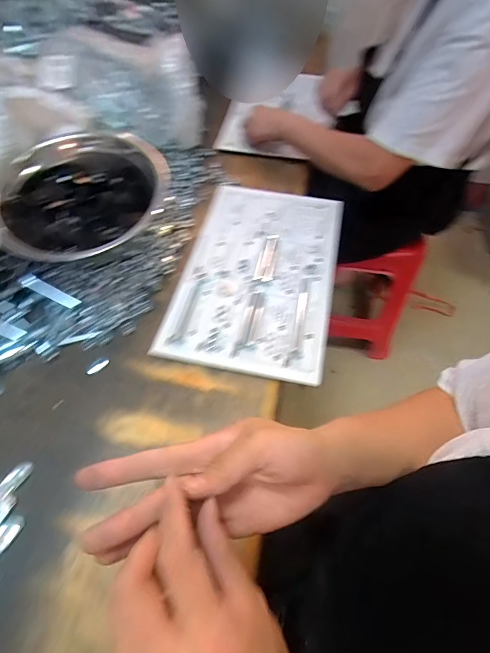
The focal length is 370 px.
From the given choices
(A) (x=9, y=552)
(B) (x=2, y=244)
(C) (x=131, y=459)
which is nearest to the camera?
(C) (x=131, y=459)

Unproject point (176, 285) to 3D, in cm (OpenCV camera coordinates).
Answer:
(-11.3, -6.6, 60.7)

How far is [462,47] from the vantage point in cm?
55.7

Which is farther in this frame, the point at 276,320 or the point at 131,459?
the point at 276,320

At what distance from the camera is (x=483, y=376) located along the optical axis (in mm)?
349

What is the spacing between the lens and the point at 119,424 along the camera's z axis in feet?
1.56

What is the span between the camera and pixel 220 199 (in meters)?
0.74

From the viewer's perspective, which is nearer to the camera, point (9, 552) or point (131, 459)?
point (131, 459)

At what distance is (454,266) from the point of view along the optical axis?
1557 millimetres

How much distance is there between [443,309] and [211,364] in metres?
1.38

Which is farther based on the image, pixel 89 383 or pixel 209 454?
pixel 89 383

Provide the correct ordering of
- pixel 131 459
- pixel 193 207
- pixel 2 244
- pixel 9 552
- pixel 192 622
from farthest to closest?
1. pixel 193 207
2. pixel 2 244
3. pixel 9 552
4. pixel 131 459
5. pixel 192 622

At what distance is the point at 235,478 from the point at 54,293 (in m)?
0.45

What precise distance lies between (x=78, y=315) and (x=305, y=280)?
1.180 ft

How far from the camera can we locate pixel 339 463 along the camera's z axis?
267 mm

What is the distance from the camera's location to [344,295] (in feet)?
5.01

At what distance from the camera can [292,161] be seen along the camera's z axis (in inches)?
31.89

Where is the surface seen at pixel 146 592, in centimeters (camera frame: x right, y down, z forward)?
(-4.8, 12.9, 18.1)

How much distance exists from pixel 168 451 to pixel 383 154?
61.1 cm

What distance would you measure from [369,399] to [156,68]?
1152mm

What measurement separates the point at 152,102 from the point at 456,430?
0.76 metres

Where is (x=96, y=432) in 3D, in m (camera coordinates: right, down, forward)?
(-0.187, 0.134, 0.470)

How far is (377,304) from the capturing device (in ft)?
5.27
